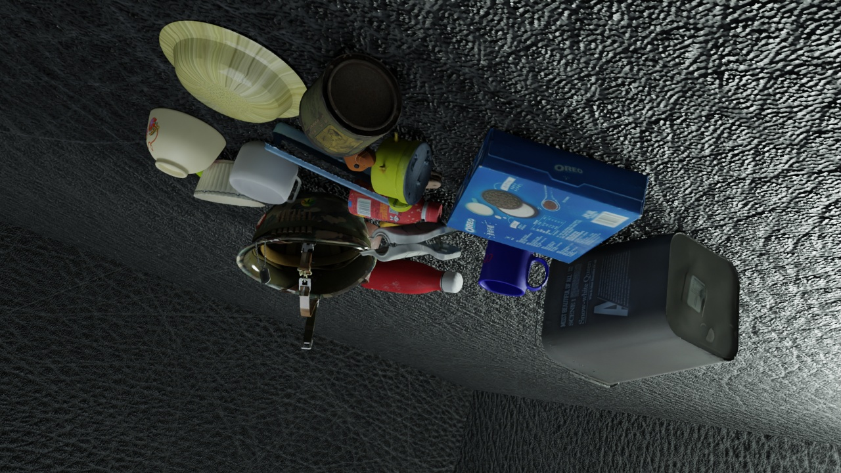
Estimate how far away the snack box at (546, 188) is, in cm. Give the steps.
Opposite edges: (471, 166), (640, 218)
True size ≈ 23.2 cm
Size in pixels = √((640 − 471)² + (218 − 166)²) = 177 px
Focal length ≈ 600 px
Distance from the camera = focal length × true size / size in pixels = 600 × 23.2 / 177 = 78.6 cm
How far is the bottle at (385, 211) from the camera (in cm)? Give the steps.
Opposite edges: (347, 203), (441, 215)
True size ≈ 14.4 cm
Size in pixels = √((441 − 347)² + (215 − 203)²) = 95 px
Distance from the camera = focal length × true size / size in pixels = 600 × 14.4 / 95 = 90.9 cm
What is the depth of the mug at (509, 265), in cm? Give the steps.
Opposite edges: (482, 261), (547, 280)
True size ≈ 11.3 cm
Size in pixels = √((547 − 482)² + (280 − 261)²) = 68 px
Distance from the camera = focal length × true size / size in pixels = 600 × 11.3 / 68 = 99.7 cm
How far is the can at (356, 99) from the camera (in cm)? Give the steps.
Opposite edges: (388, 69), (313, 144)
True size ≈ 11.2 cm
Size in pixels = √((388 − 313)² + (144 − 69)²) = 106 px
Distance from the camera = focal length × true size / size in pixels = 600 × 11.2 / 106 = 63.4 cm
